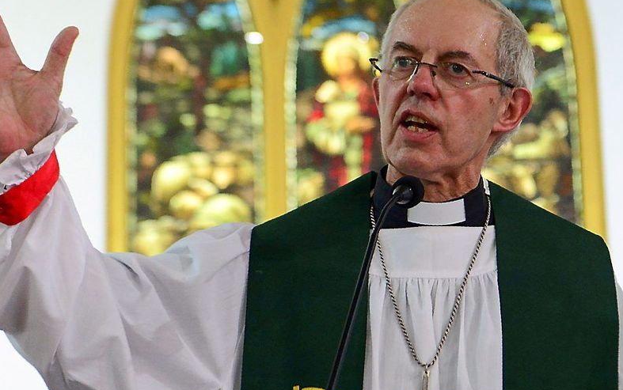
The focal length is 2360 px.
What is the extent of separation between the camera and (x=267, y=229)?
20.0ft

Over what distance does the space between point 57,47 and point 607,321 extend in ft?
6.17

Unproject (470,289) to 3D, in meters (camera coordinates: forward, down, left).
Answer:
(5.94, 0.24, -0.40)

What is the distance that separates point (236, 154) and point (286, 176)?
0.28m

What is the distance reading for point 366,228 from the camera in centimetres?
619

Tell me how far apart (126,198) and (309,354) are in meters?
6.00

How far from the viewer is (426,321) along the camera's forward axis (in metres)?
5.75

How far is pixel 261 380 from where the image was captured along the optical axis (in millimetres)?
5649

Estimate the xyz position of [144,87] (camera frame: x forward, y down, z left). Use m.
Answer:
(12.08, -0.55, 0.85)

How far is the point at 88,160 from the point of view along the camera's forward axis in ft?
38.3

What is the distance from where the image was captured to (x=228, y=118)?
39.9 feet

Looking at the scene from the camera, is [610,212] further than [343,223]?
Yes

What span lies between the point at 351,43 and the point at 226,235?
21.4ft

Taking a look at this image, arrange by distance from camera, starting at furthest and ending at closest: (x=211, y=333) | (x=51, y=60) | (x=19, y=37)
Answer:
(x=19, y=37)
(x=211, y=333)
(x=51, y=60)

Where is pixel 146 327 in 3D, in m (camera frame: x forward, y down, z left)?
(5.38, 0.30, 0.38)

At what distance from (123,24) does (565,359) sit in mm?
6422

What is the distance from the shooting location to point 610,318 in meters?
5.98

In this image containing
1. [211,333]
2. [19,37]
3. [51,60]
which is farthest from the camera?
[19,37]

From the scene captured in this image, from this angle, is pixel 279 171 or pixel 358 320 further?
pixel 279 171

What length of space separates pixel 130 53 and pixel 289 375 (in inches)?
255

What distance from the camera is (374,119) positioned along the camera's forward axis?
488 inches

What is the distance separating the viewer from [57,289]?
494cm

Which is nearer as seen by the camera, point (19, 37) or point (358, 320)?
point (358, 320)
